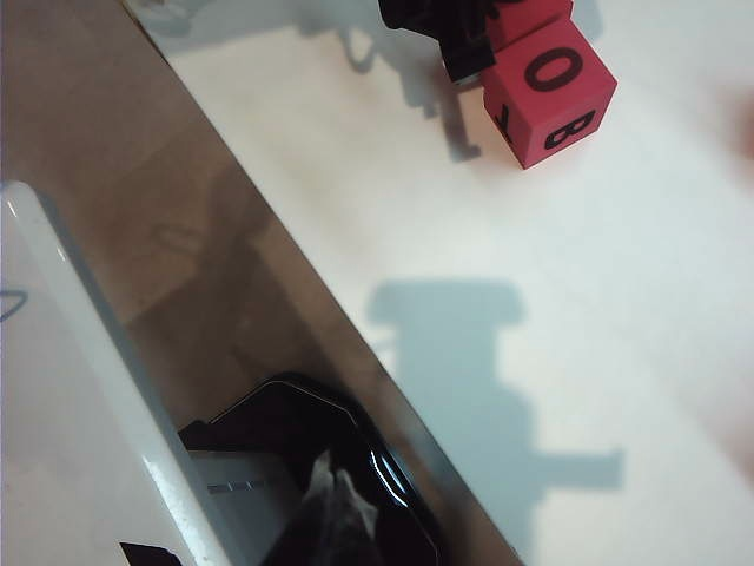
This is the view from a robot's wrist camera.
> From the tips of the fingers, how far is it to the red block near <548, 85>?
0.26 m
